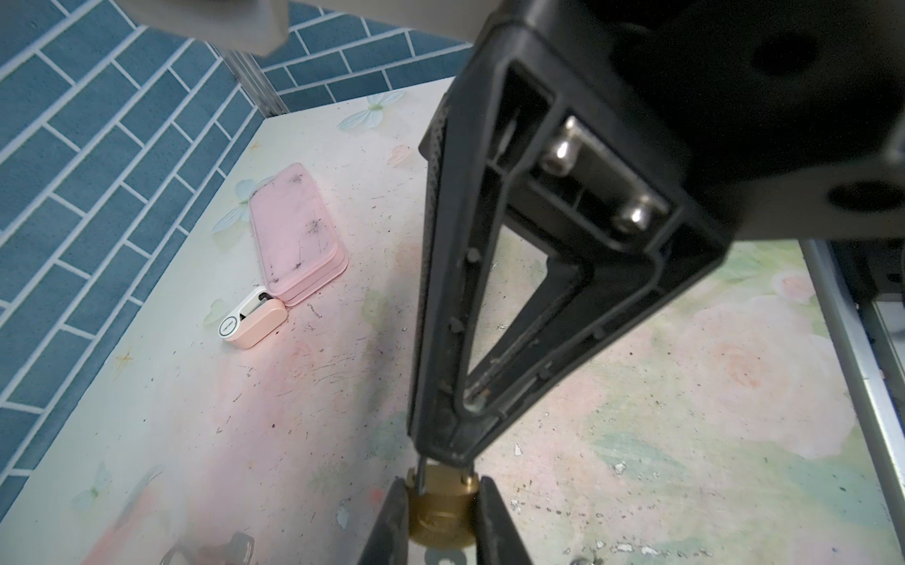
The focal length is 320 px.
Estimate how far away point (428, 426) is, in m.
0.076
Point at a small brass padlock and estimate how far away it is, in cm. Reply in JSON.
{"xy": [441, 511], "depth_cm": 8.7}
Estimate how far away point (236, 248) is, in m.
0.438
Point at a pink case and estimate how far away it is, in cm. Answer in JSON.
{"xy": [303, 254], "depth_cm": 33.9}
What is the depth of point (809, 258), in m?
0.223
